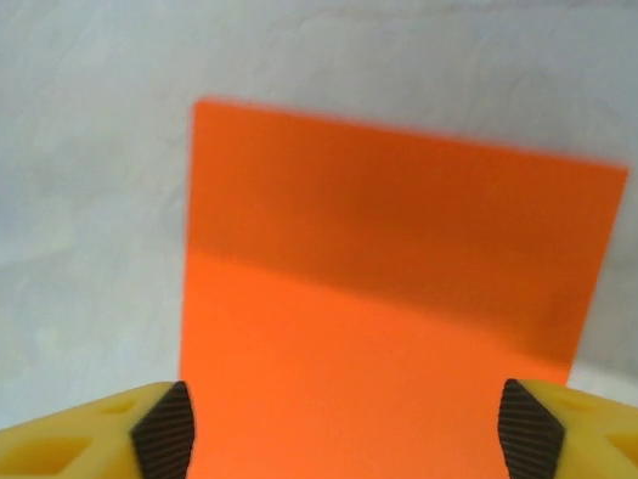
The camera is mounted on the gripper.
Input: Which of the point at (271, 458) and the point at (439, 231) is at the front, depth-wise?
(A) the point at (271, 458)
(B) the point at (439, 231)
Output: B
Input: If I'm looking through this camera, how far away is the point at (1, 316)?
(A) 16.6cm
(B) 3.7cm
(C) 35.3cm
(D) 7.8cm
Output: A
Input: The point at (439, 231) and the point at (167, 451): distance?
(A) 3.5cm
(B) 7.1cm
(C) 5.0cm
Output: B
